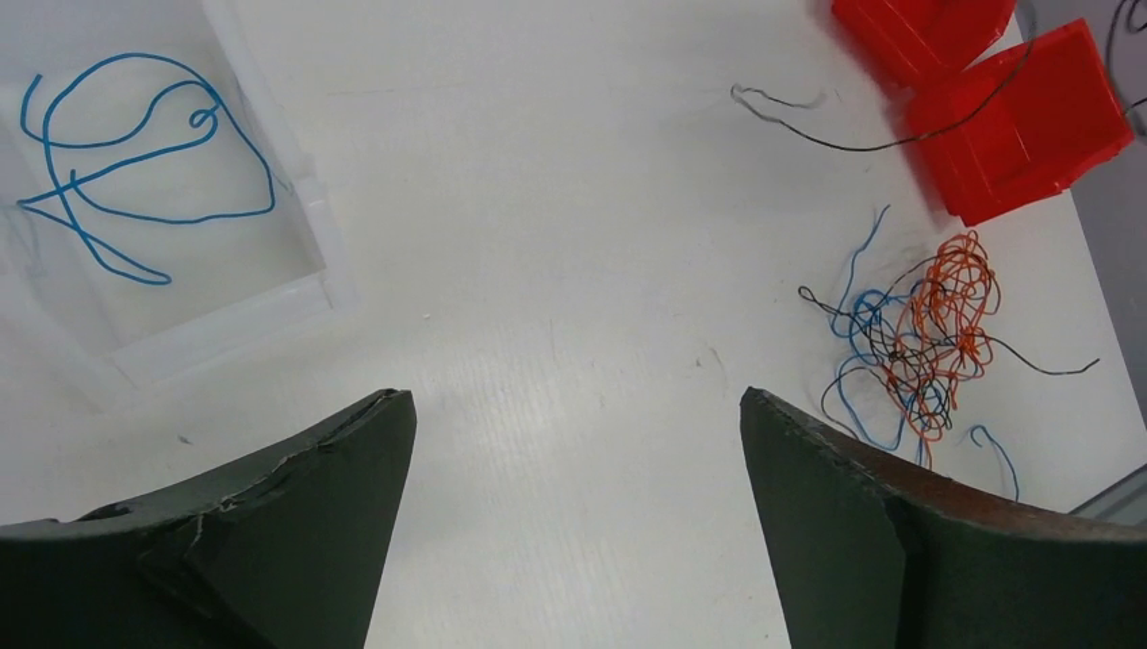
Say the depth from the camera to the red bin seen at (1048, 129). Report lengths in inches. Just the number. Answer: 21.6
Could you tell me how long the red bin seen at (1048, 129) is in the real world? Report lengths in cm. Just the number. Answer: 17.4
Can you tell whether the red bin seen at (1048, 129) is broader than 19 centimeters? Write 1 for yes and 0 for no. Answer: 0
